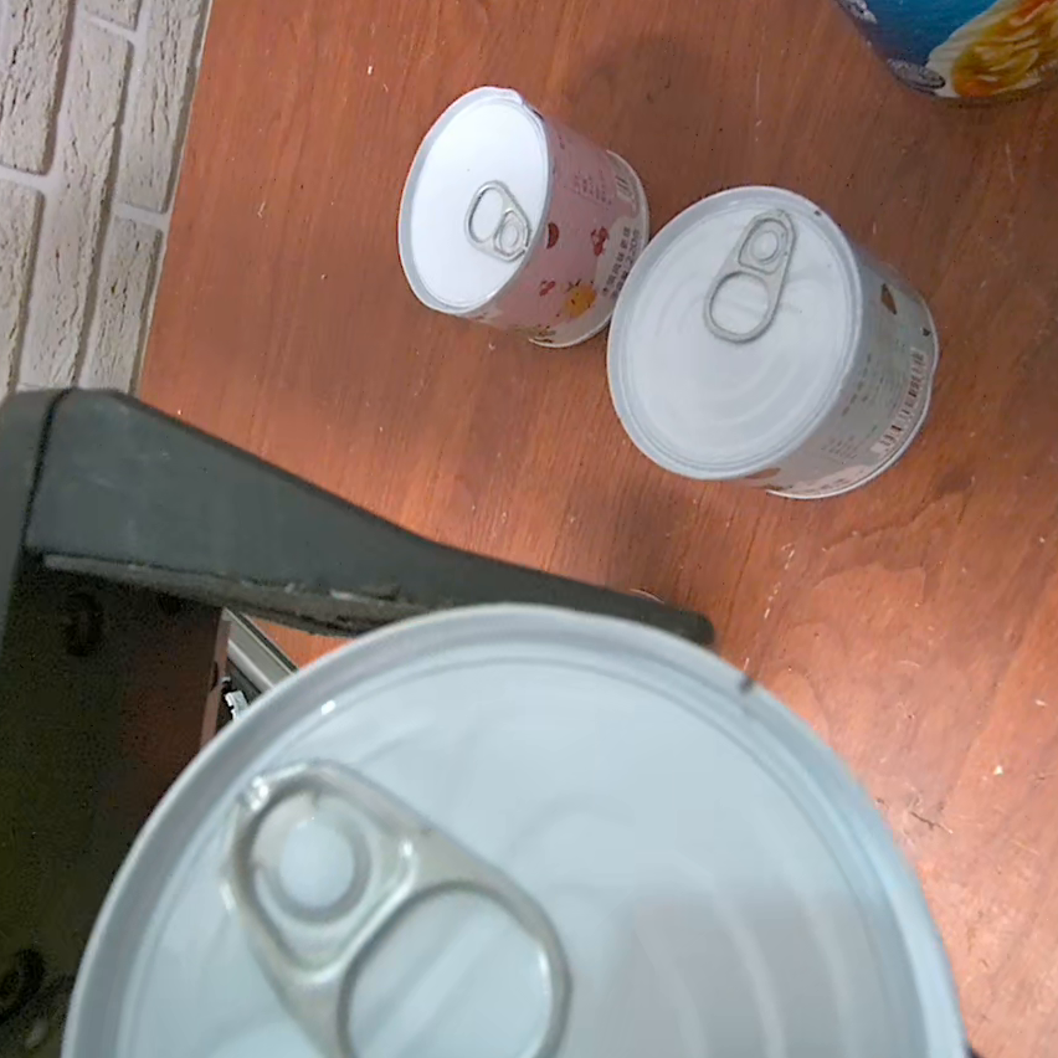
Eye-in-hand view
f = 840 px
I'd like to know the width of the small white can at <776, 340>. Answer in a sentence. That'd be about 3.6 inches.
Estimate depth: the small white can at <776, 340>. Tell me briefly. Approximately 8.8 inches.
